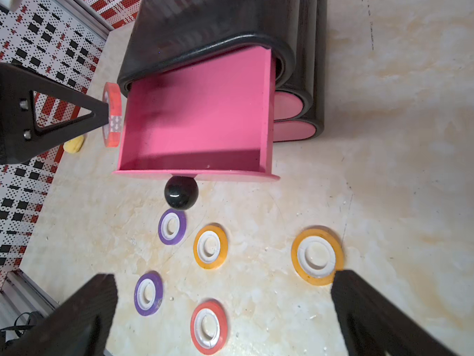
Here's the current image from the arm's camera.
Compared with panning left, does panning the camera right carry more or less chance of the purple roll at <147, 306> blocking the middle of the view?
Answer: less
As the wrist camera sees it, which direction, right or left, brings the gripper toward contact with the purple roll at <147, 306>?
Answer: left
If this photo were converted to a disparity image with closer points shown lighter, which would be lighter, the glossy black knob at <182, 186> or the purple roll at <147, 306>?
Answer: the glossy black knob
Ranked by vertical place in the image, with rank 1 nearest the top edge, which of the purple roll at <147, 306> or the glossy black knob at <182, 186> has the higher-numbered rank?
Answer: the purple roll
